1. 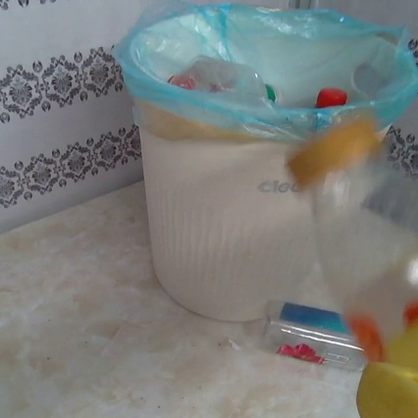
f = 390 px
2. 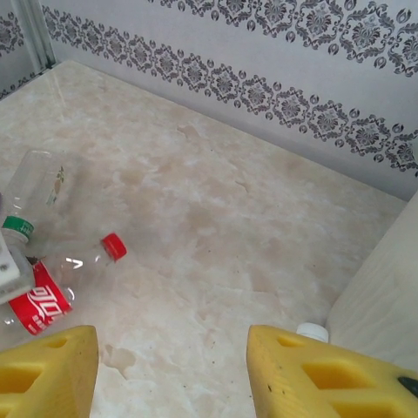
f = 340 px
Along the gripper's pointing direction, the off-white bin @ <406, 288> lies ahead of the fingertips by 11 cm.
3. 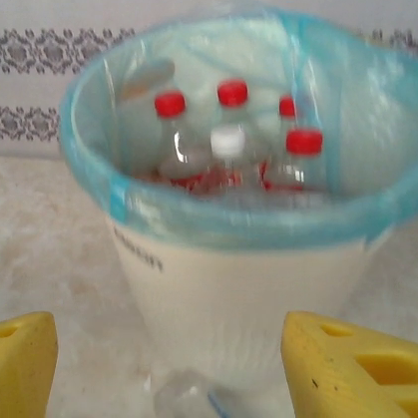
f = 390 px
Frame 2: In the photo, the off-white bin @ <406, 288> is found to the right of the gripper.
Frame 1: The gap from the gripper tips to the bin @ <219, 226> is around 28 cm.
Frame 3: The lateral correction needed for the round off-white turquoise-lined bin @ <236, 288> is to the right.
